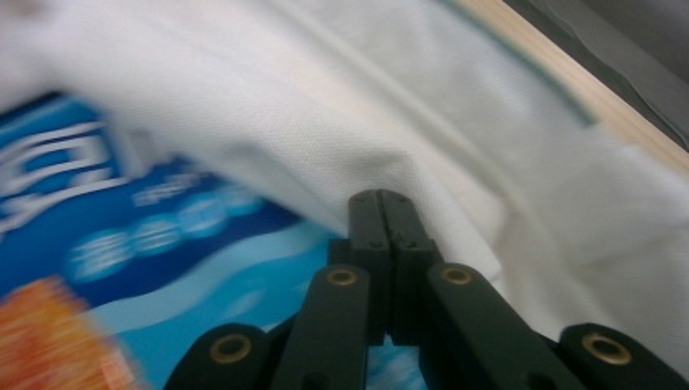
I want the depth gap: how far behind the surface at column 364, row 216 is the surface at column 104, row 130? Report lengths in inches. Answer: approximately 1.7 in
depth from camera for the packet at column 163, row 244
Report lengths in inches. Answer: approximately 4.3 in
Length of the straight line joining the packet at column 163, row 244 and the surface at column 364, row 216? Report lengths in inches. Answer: approximately 2.5 in
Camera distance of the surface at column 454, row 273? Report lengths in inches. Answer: approximately 2.8 in
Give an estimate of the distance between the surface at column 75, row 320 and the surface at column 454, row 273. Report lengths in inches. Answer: approximately 4.1 in
